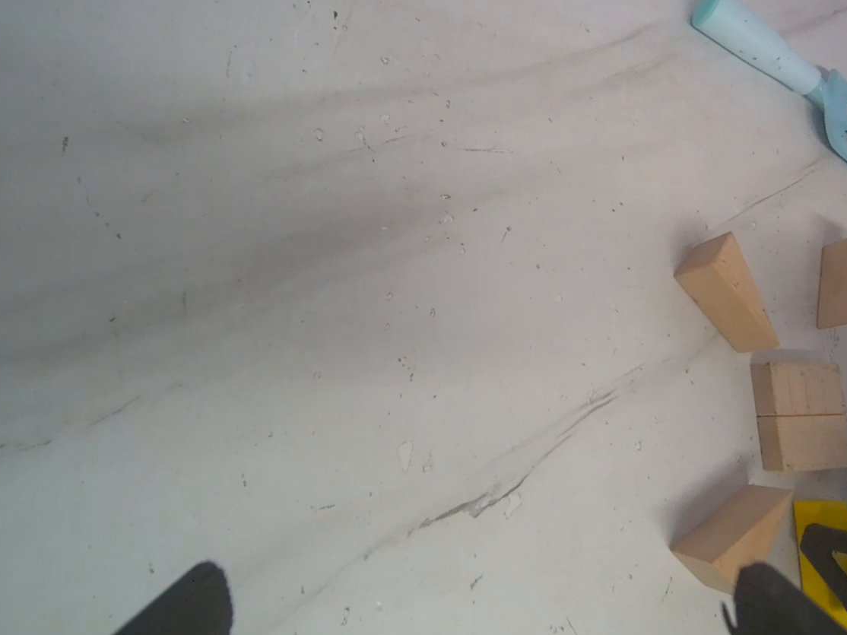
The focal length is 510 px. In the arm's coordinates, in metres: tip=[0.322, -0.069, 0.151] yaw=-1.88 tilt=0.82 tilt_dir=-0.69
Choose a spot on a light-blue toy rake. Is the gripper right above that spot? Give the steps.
Light-blue toy rake: at (724, 19)
Going straight down, the gripper lands at: (369, 519)
Gap right in the picture ≈ 0.209 m
Gap up in the picture ≈ 0.284 m
Picture right, in the arm's axes = (cos(yaw), sin(yaw)) = (cos(-1.88), sin(-1.88)) = (-0.304, -0.953)
Picture up, in the arm's axes = (-sin(yaw), cos(yaw)) = (0.953, -0.304)
Move = gap right · picture right + gap up · picture up = 0.209 · (-0.304, -0.953) + 0.284 · (0.953, -0.304) = (0.207, -0.286) m
New position = tip + move = (0.322, -0.069) + (0.207, -0.286) = (0.529, -0.355) m
Length of the move = √(0.207² + (-0.286)²) = 0.353 m
Lined up (within 0.02 m)? 0.353 ≥ 0.02, so no
